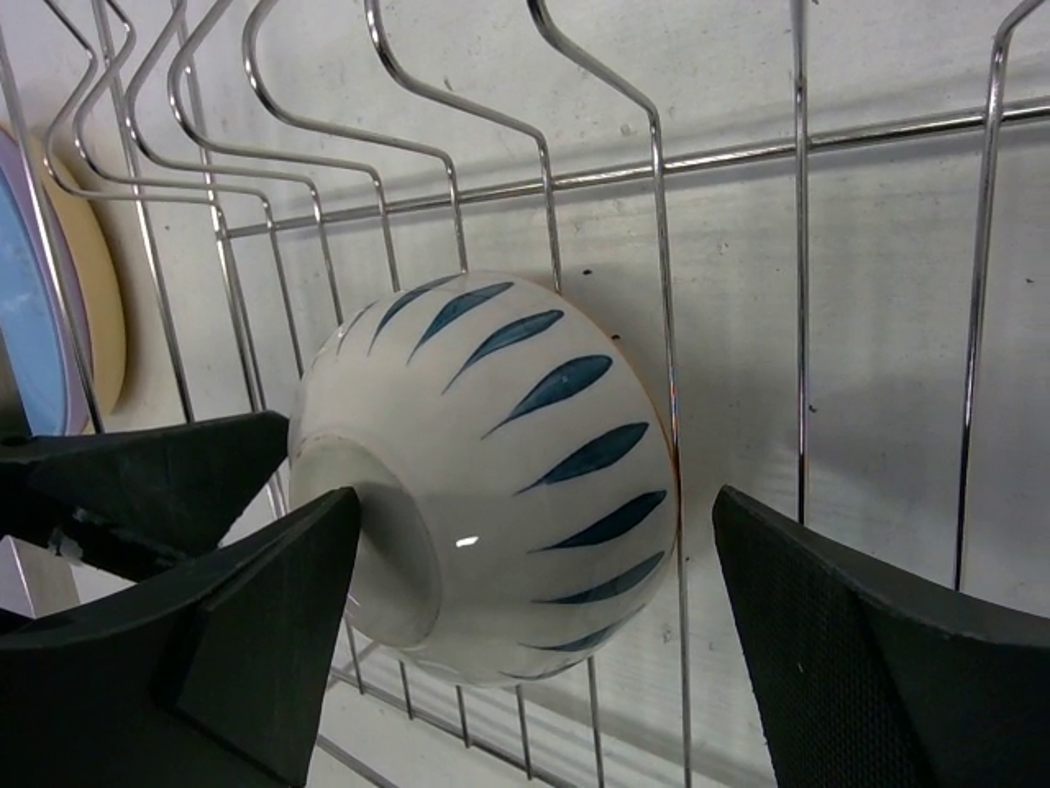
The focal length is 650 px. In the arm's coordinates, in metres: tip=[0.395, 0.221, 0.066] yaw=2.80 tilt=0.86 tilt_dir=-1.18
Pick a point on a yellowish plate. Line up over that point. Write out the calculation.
Yellowish plate: pixel (91, 279)
Going straight down, the gripper lands at: (532, 481)
Offset right in the picture ≈ -0.320 m
Offset up in the picture ≈ 0.028 m
Picture right, in the arm's axes = (cos(yaw), sin(yaw)) = (cos(2.80), sin(2.80)) = (-0.942, 0.335)
Picture up, in the arm's axes = (-sin(yaw), cos(yaw)) = (-0.335, -0.942)
Move = offset right × picture right + offset up × picture up = -0.320 × (-0.942, 0.335) + 0.028 × (-0.335, -0.942) = (0.292, -0.134) m
Target = tip + move = (0.395, 0.221) + (0.292, -0.134) = (0.687, 0.087) m
Distance to move = √(0.292² + (-0.134)²) = 0.321 m
Already lined up (within 0.02 m)? 0.321 ≥ 0.02, so no
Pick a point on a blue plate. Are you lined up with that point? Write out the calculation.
Blue plate: pixel (20, 312)
Going straight down, the gripper lands at: (532, 481)
Offset right in the picture ≈ -0.449 m
Offset up in the picture ≈ 0.000 m
Picture right, in the arm's axes = (cos(yaw), sin(yaw)) = (cos(2.80), sin(2.80)) = (-0.942, 0.335)
Picture up, in the arm's axes = (-sin(yaw), cos(yaw)) = (-0.335, -0.942)
Move = offset right × picture right + offset up × picture up = -0.449 × (-0.942, 0.335) + 0.000 × (-0.335, -0.942) = (0.423, -0.150) m
Target = tip + move = (0.395, 0.221) + (0.423, -0.150) = (0.818, 0.071) m
Distance to move = √(0.423² + (-0.150)²) = 0.449 m
Lined up (within 0.02 m)? 0.449 ≥ 0.02, so no
